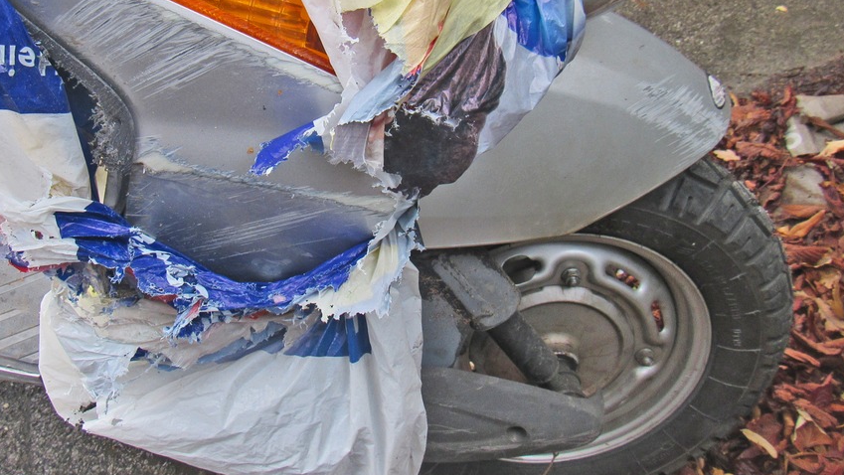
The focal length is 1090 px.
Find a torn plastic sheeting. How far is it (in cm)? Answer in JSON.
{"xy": [261, 405], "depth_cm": 112.4}
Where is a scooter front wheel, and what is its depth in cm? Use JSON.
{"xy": [648, 333], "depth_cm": 128.2}
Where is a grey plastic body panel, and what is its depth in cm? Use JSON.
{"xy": [195, 115], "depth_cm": 97.3}
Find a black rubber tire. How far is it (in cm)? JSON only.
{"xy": [732, 365], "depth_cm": 125.6}
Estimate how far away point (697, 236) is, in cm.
115.4
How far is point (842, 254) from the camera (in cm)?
156.7
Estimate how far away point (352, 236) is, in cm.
101.5
